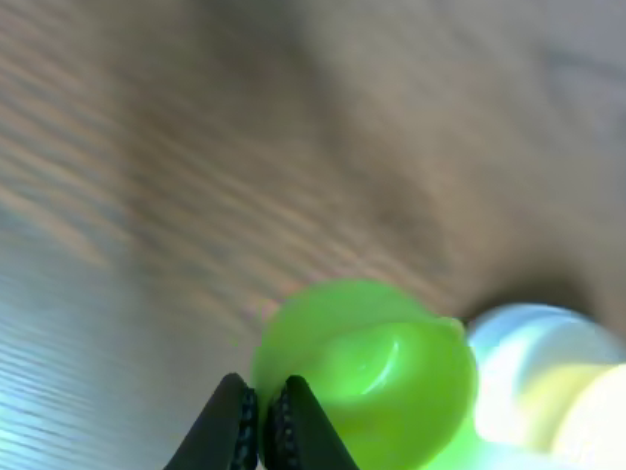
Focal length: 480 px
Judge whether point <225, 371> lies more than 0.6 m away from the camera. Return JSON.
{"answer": false}
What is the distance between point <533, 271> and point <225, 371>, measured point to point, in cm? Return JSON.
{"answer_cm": 22.5}
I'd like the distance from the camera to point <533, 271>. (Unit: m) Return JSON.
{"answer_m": 0.348}
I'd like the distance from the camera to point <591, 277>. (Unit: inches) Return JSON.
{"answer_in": 14.7}
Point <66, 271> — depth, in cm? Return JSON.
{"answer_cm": 21.7}
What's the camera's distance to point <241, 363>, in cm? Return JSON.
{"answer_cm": 25.5}
